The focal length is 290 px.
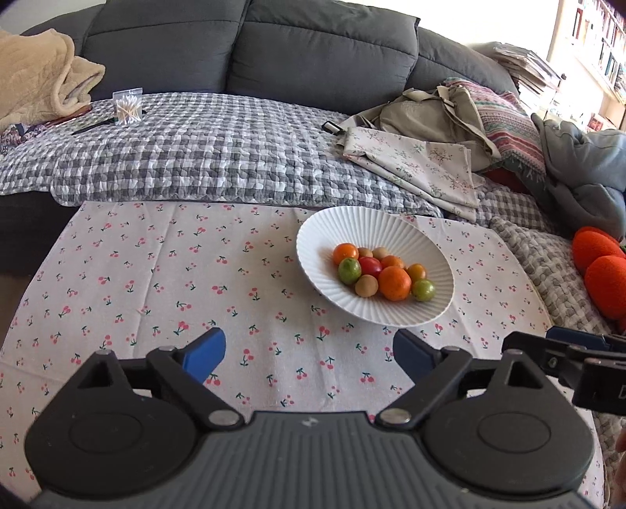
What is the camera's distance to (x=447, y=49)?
30.85 inches

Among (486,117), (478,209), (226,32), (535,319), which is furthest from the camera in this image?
(226,32)

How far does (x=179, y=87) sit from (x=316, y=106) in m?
0.443

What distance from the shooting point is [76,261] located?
305 millimetres

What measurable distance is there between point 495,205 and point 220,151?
598mm

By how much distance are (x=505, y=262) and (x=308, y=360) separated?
417 mm

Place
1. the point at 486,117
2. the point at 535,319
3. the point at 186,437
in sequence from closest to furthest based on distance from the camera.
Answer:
the point at 186,437 → the point at 535,319 → the point at 486,117

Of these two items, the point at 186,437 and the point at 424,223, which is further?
the point at 424,223

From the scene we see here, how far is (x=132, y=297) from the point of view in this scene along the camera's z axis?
11.58 inches

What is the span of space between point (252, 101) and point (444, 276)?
711 mm

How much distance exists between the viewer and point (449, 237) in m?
0.487

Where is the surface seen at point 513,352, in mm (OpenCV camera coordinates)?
(73, 32, 82)

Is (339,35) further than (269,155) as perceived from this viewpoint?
Yes

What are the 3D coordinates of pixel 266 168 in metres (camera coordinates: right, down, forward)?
(-0.071, -0.157, 0.462)

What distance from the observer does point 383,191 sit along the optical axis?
1.661 feet

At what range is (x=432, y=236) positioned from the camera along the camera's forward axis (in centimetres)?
48.0

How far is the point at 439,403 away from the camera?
0.065 meters

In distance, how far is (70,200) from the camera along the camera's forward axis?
38.4 cm

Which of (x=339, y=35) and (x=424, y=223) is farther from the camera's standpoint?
(x=339, y=35)

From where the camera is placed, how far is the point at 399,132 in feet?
2.336

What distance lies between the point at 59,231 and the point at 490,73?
1416 mm

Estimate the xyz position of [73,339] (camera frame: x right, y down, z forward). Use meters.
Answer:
(-0.258, 0.083, 0.233)

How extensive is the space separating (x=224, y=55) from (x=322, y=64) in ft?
1.042
